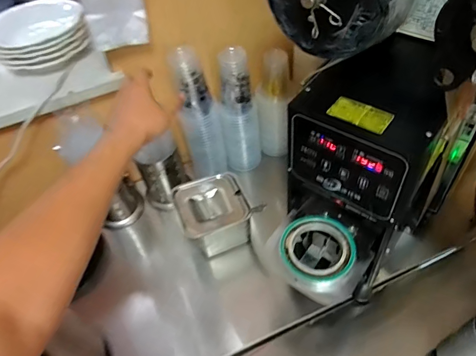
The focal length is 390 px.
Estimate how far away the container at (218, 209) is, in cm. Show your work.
Edges: (185, 235), (265, 204)
Physical size ≈ 18.3 cm
Size in the image = √((265 - 185)² + (235 - 204)²) = 86 px
Depth = focal length × physical size / size in the image = 390 × 18.3 / 86 = 83.0 cm
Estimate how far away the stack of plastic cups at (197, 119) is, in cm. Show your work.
Edges: (179, 46), (215, 174)
Physical size ≈ 30.0 cm
Size in the image = √((215 - 179)² + (174 - 46)²) = 133 px
Depth = focal length × physical size / size in the image = 390 × 30.0 / 133 = 88.0 cm
